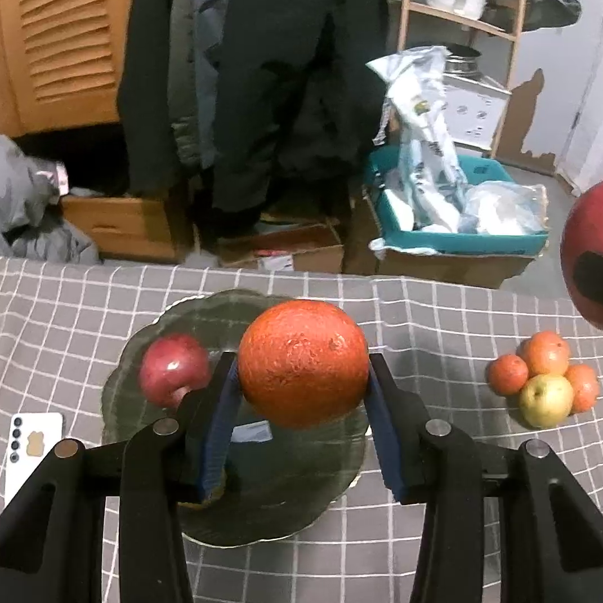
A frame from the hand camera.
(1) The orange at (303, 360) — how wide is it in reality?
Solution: 4.1 centimeters
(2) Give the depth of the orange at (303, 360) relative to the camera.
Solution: 9.5 centimeters
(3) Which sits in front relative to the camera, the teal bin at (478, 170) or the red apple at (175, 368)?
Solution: The red apple
